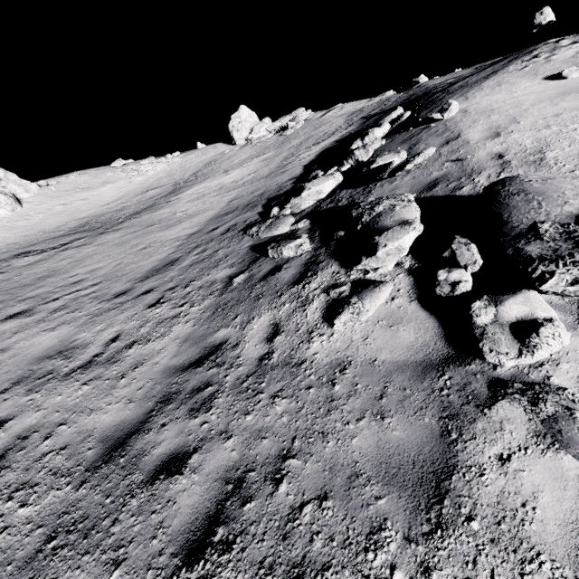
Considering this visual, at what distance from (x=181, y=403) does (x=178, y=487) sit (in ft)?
4.35

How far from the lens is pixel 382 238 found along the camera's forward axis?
203 inches

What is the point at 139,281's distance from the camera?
30.8 feet

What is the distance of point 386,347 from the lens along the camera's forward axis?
405 centimetres

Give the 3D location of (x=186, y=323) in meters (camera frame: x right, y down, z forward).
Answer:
(-2.29, 0.76, 6.46)

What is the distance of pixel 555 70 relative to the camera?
371 inches

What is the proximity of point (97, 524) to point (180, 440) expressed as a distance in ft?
3.74

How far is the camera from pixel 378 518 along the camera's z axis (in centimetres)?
251

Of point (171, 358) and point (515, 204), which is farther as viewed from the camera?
point (171, 358)

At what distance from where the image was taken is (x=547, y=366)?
10.4 ft

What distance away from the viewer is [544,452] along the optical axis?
2.57 metres

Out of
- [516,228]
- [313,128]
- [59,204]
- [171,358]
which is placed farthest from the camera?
[59,204]

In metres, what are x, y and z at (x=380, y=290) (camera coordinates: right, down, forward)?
(1.42, 0.02, 4.51)

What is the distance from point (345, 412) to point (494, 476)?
4.86 ft

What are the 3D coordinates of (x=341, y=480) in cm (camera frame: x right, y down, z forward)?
(51, 189, 286)

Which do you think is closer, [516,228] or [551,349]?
[551,349]

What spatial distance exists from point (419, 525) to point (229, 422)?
2432mm

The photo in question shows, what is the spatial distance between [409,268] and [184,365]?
4367mm

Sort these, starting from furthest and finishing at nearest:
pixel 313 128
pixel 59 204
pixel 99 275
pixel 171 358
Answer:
1. pixel 59 204
2. pixel 313 128
3. pixel 99 275
4. pixel 171 358

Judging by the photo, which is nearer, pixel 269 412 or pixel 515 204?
pixel 269 412

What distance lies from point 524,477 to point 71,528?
15.6 feet

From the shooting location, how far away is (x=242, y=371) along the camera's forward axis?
4703mm

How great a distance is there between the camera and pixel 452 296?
13.4ft
